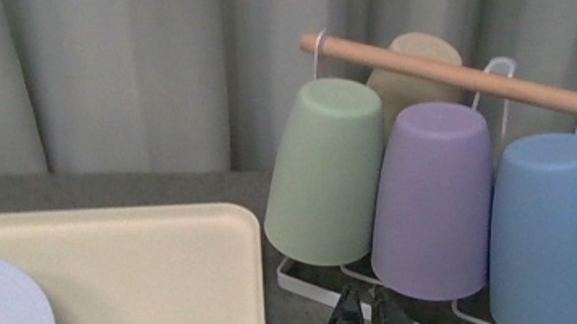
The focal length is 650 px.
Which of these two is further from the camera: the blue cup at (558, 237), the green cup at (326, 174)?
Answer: the green cup
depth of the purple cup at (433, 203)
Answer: 0.366 m
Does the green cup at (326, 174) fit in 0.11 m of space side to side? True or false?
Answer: true
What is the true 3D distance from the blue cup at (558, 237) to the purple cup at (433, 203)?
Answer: 0.068 m
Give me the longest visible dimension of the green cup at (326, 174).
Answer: 0.123 m
